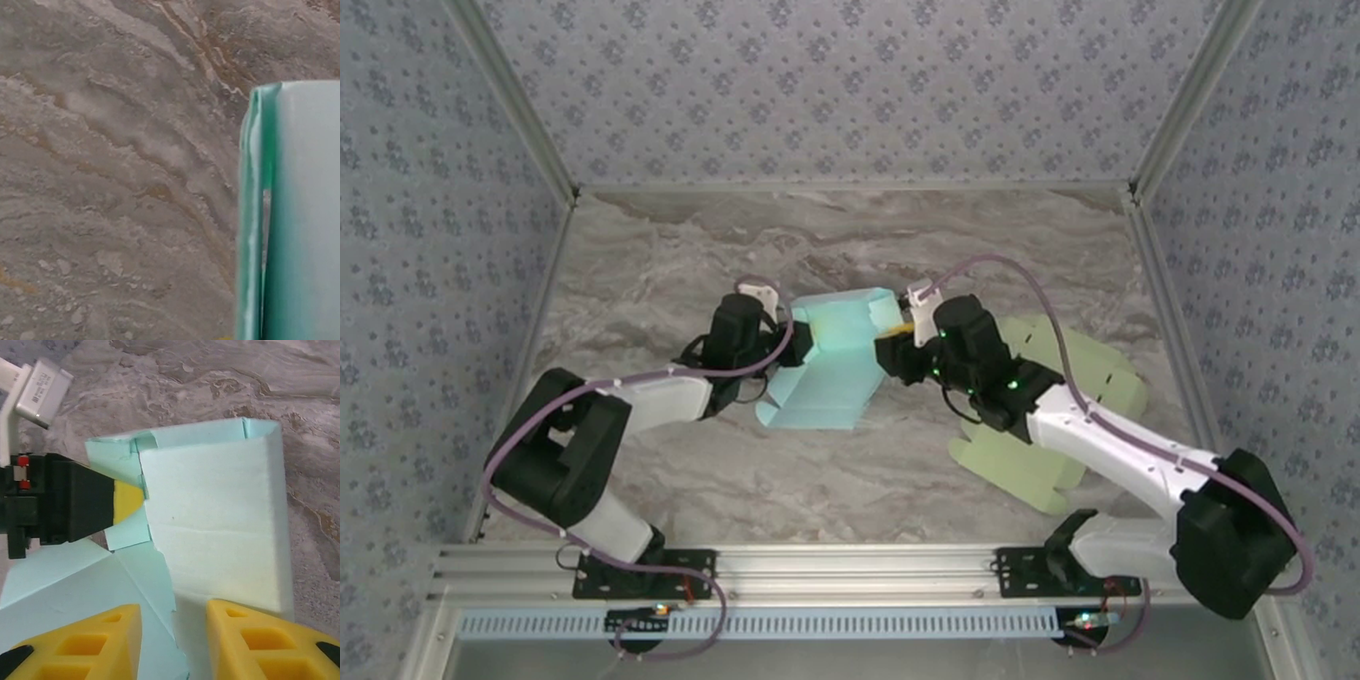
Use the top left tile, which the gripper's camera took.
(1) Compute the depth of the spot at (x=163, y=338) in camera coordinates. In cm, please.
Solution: Estimated at 16.4 centimetres.
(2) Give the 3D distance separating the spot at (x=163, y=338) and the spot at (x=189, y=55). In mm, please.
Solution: My estimate is 127 millimetres.
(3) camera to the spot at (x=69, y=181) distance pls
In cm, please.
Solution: 17.5 centimetres, roughly.
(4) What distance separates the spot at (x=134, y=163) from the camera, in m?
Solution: It's about 0.188 metres away.
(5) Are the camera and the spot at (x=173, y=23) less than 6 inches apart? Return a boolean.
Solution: False
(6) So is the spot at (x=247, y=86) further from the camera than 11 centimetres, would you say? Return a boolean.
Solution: True
